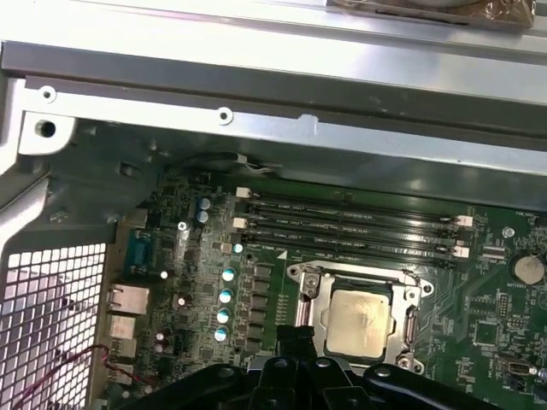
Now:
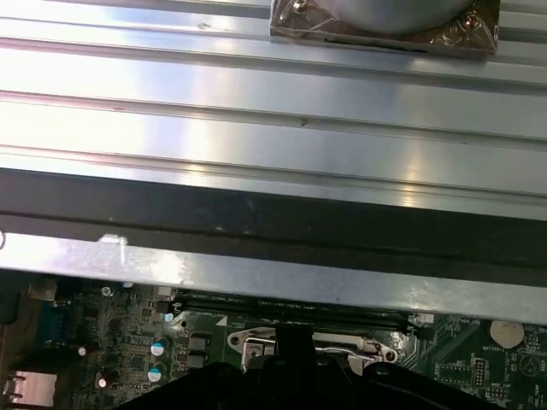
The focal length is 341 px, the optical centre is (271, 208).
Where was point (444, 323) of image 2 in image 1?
[475, 263]
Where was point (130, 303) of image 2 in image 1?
[201, 238]
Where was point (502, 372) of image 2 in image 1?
[523, 305]
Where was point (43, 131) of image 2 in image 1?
hidden
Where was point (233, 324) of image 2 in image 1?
[292, 257]
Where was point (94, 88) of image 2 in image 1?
[165, 49]
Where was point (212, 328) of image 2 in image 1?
[274, 260]
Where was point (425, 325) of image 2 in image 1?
[460, 260]
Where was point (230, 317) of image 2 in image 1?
[289, 251]
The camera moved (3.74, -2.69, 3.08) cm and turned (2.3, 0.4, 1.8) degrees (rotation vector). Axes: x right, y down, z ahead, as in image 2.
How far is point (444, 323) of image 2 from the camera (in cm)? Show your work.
Same point in image 1: (475, 263)
Lens distortion: small
Without the rotation = (475, 263) rotated by (-2.3, -0.4, -1.8) degrees = (475, 270)
Disparity in y = 270 − 323 = -53 px
Pixels from centre = 270 − 208 = 62 px
Depth = (focal length × move down − pixels from centre × move ahead) ÷ disparity = (341 × (-2.69) − 62 × 3.08) ÷ (-53) = (-917.29 − 190.96) ÷ (-53) = -1108.25 ÷ (-53) = 20.9 cm
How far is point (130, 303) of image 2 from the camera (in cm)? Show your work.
Same point in image 1: (201, 238)
Lens distortion: small
Without the rotation = (201, 238) rotated by (-2.3, -0.4, -1.8) degrees = (199, 254)
Disparity in x = 199 − 130 = 69 px
Pixels from centre = 199 − 271 = -72 px
Depth = (focal length × move right − pixels from centre × move ahead) ÷ disparity = (341 × 3.74 − (-72) × 3.08) ÷ 69 = (1275.34 − (-221.76)) ÷ 69 = 1497.1 ÷ 69 = 21.7 cm
